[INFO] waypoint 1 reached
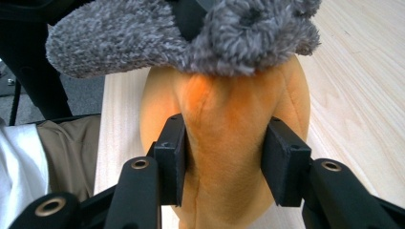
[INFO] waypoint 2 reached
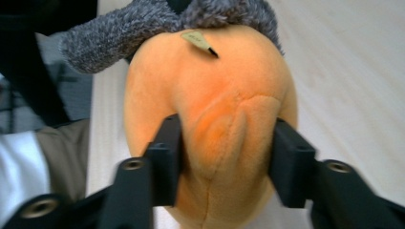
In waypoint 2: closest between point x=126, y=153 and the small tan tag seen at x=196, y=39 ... the small tan tag seen at x=196, y=39
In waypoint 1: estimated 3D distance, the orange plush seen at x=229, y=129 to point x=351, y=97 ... 0.22 meters
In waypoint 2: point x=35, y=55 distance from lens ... 0.34 meters
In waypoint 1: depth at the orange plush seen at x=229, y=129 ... 0.08 meters
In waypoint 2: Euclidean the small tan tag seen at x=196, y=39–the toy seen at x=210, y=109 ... 0.05 meters
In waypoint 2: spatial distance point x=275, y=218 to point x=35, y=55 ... 0.41 meters
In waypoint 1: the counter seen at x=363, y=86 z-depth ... 0.24 meters
